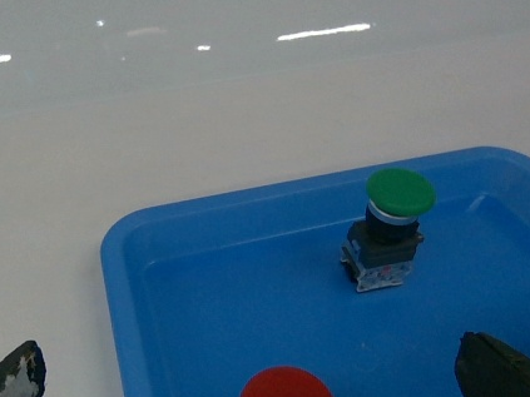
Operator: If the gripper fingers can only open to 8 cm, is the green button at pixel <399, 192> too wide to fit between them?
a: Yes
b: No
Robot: b: No
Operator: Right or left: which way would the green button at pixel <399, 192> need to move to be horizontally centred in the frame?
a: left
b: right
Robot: a: left
